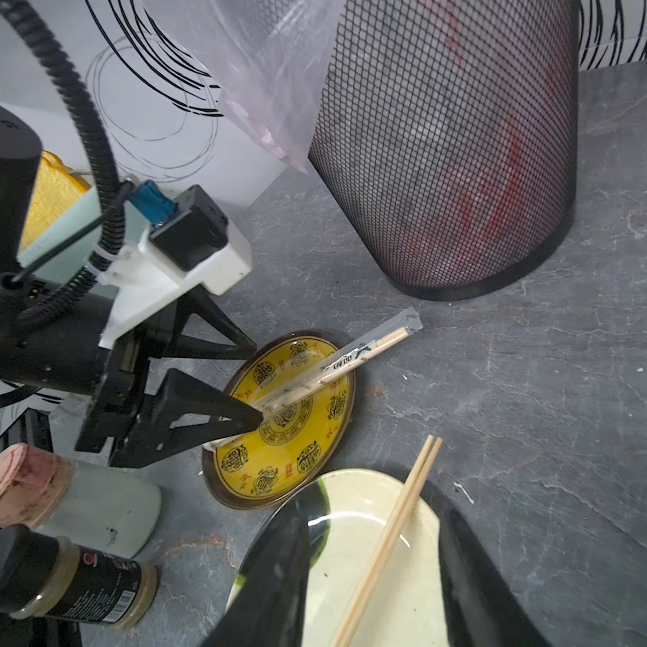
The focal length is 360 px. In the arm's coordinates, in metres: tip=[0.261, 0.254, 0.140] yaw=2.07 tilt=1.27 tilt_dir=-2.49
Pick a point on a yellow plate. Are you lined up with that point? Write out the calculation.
Yellow plate: pixel (254, 470)
Where the gripper would land if lowered straight down: (488, 609)
Gap right in the picture ≈ -0.166 m
Gap up in the picture ≈ 0.093 m
Picture right, in the arm's axes = (cos(yaw), sin(yaw)) = (cos(2.07), sin(2.07)) = (-0.479, 0.878)
Picture up, in the arm's axes = (-sin(yaw), cos(yaw)) = (-0.878, -0.479)
Move = gap right × picture right + gap up × picture up = -0.166 × (-0.479, 0.878) + 0.093 × (-0.878, -0.479) = (-0.002, -0.190) m
Goal = tip + move = (0.261, 0.254) + (-0.002, -0.190) = (0.259, 0.064) m
Distance to move = √((-0.002)² + (-0.190)²) = 0.190 m
Lined up (within 0.02 m)? 0.190 ≥ 0.02, so no
